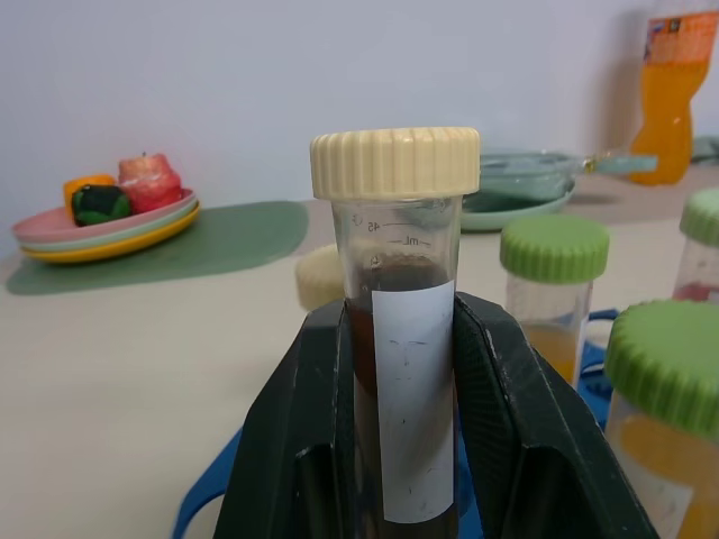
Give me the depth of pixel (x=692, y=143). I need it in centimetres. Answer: 50.6 cm
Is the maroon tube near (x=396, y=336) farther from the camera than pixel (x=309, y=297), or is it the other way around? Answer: Pixel (x=309, y=297)
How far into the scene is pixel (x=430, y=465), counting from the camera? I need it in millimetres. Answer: 91 mm
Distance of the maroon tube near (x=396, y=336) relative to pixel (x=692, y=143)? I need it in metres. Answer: 0.589 m
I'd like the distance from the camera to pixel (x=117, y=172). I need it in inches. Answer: 23.0 in
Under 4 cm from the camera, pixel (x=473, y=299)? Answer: Nope
